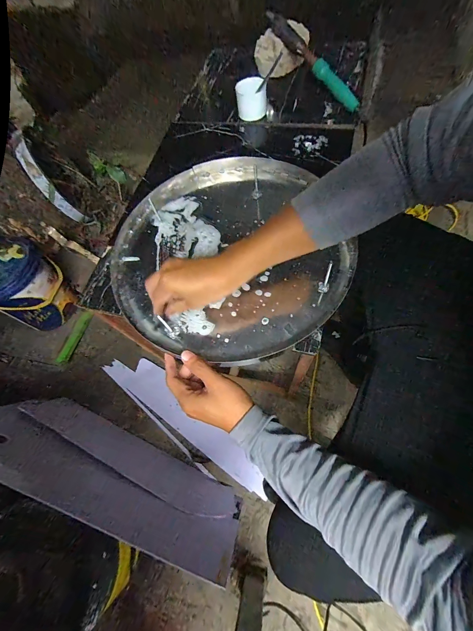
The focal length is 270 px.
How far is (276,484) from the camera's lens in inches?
12.76

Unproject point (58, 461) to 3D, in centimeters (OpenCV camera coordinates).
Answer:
(-45.6, 37.3, 69.7)

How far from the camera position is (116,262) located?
1.615ft

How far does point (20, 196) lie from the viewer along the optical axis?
90.9 cm

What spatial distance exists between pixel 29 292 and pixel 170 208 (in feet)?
1.92

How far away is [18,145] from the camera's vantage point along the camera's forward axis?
0.84 m

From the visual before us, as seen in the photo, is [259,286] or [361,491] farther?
[259,286]

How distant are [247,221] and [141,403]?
76.4cm

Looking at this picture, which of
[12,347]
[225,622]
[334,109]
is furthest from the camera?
[12,347]

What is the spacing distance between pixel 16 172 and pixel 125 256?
0.73 m

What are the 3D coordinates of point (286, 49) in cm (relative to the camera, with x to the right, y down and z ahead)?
(11.0, -58.9, 60.4)

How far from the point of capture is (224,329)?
1.368ft

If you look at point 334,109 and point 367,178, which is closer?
point 367,178

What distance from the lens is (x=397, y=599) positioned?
25.3 cm

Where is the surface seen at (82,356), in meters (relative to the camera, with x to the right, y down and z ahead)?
(-0.566, 0.151, 1.001)

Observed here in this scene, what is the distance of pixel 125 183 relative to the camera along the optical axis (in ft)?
4.17

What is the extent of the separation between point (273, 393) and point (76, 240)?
3.071ft

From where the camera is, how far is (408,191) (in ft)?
0.95

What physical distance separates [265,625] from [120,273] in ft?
3.12

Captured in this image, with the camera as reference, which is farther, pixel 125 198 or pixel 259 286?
pixel 125 198

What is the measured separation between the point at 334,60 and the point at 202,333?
781mm

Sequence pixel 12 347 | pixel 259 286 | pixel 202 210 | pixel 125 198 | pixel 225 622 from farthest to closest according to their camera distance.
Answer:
pixel 125 198
pixel 12 347
pixel 225 622
pixel 202 210
pixel 259 286

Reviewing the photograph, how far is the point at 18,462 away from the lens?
65.1 centimetres
